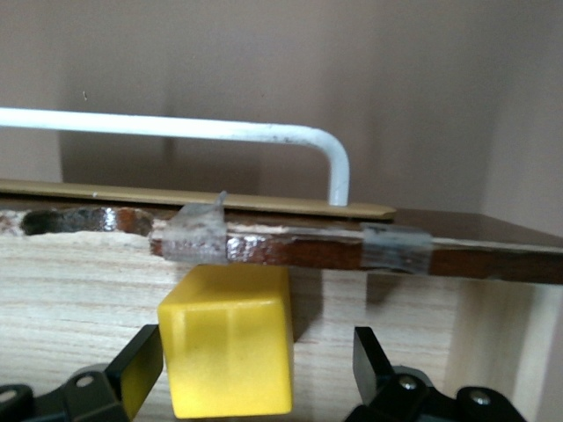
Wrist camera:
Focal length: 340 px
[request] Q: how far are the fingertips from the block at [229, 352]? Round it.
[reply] The Euclidean distance from the gripper fingertips to the block at [229, 352] is 4 centimetres.
